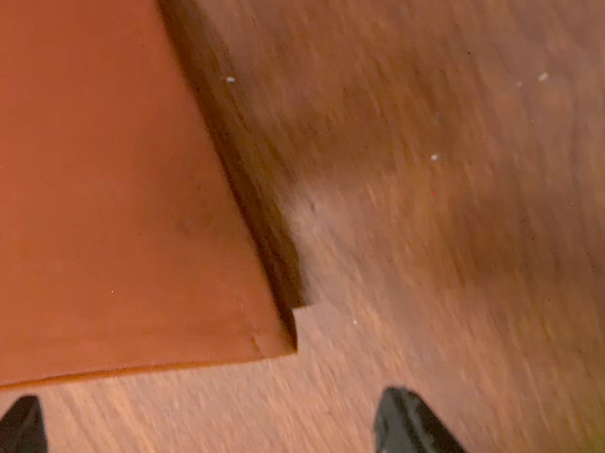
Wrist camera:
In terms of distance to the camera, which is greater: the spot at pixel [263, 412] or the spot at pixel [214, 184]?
The spot at pixel [263, 412].
